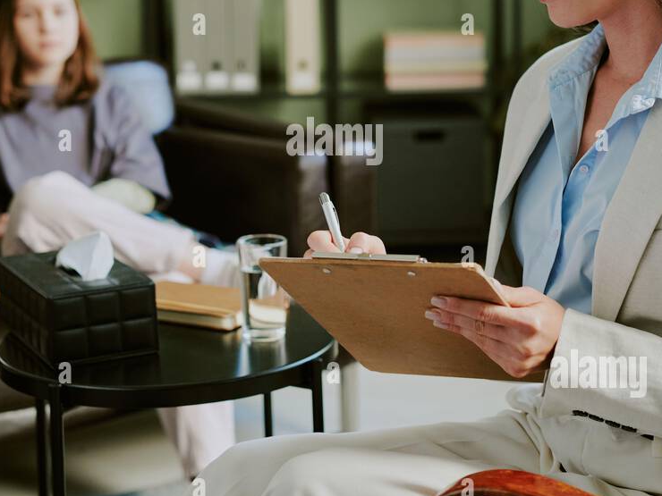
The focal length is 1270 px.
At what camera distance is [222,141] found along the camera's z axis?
9.62 feet

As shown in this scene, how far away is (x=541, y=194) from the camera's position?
1.51 m

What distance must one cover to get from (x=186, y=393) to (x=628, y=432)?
688 millimetres

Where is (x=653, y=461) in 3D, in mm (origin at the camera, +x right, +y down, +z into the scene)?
(323, 214, 1282)

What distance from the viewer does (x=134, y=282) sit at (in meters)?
1.88

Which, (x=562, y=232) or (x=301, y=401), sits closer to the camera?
(x=562, y=232)

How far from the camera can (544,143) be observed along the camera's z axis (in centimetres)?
153

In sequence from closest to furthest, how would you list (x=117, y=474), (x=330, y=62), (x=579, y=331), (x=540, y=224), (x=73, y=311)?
1. (x=579, y=331)
2. (x=540, y=224)
3. (x=73, y=311)
4. (x=117, y=474)
5. (x=330, y=62)

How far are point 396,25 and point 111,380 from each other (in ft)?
9.42

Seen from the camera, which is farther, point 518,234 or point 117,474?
point 117,474

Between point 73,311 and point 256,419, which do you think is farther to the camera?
point 256,419

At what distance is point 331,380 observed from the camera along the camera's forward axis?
283 cm

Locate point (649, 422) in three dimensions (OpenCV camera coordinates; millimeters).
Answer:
(309, 169, 1240)

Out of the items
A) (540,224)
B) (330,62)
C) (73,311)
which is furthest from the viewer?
(330,62)

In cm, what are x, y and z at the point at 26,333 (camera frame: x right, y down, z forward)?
(-46, 13, 192)

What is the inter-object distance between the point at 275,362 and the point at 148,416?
1165 mm

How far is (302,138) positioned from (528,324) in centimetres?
166

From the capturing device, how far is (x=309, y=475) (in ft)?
4.29

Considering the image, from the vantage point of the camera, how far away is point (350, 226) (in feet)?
9.01

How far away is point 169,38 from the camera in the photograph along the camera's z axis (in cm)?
433

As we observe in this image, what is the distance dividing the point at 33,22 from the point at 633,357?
2.00 metres

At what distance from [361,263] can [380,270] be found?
0.8 inches

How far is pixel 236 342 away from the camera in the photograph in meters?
1.96
